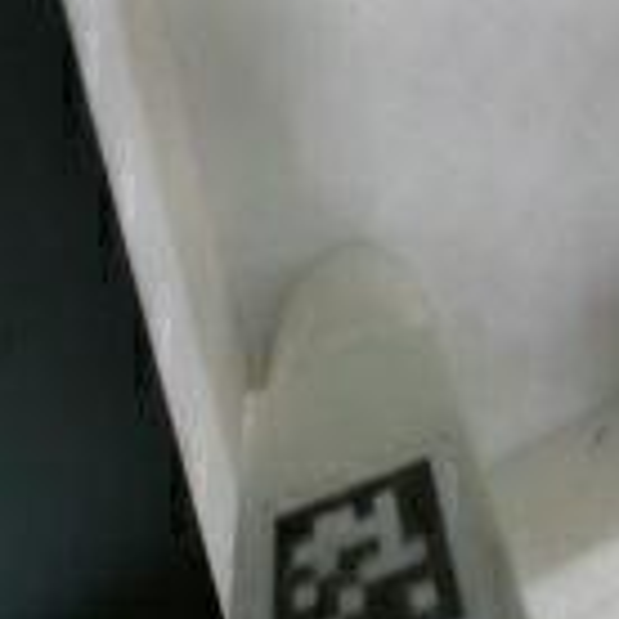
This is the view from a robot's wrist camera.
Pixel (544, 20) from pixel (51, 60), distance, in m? Around 0.09 meters.
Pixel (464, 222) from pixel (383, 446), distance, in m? Around 0.05 meters.
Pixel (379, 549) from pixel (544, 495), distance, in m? Around 0.07 meters.
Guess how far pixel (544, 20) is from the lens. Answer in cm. Around 13 centimeters.
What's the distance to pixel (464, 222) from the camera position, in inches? Around 5 inches.
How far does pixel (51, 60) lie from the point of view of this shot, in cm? Around 13 centimeters.
